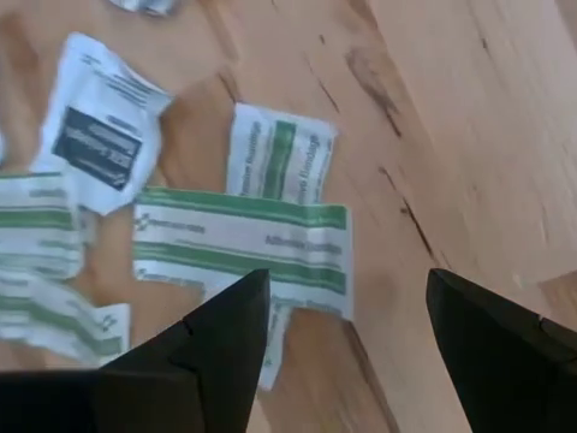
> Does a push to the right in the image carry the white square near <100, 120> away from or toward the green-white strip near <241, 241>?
toward
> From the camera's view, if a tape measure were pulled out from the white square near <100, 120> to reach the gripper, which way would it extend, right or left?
right
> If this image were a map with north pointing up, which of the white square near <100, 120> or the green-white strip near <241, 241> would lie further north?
the white square
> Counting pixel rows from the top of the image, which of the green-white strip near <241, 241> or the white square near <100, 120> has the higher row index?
the green-white strip
